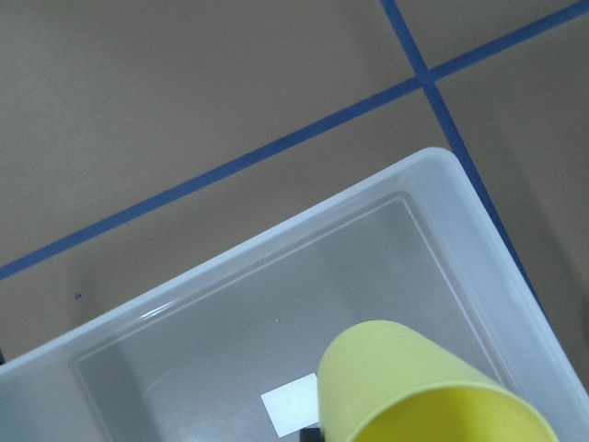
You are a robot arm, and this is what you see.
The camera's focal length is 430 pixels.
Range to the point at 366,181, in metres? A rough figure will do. 0.30 m
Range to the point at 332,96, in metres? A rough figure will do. 0.30 m
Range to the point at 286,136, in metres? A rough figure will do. 0.30 m
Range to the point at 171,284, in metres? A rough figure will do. 0.31 m
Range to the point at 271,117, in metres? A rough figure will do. 0.30 m
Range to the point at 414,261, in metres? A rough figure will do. 0.30 m
